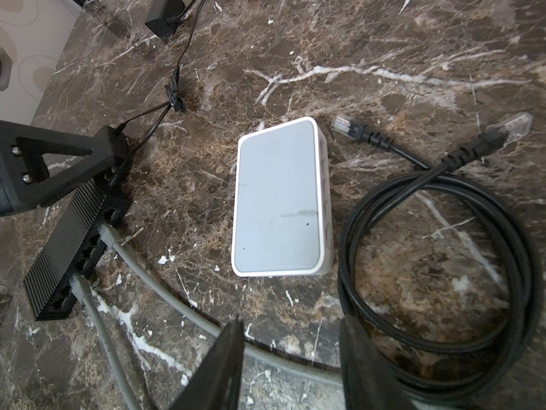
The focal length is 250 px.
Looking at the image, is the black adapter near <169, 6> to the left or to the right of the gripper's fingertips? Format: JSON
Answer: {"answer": "left"}
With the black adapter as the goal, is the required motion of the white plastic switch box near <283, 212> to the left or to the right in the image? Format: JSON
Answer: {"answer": "left"}
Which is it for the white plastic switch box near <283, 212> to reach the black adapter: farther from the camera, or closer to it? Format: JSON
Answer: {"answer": "farther"}
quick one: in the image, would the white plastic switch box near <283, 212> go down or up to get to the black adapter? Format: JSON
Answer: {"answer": "up"}
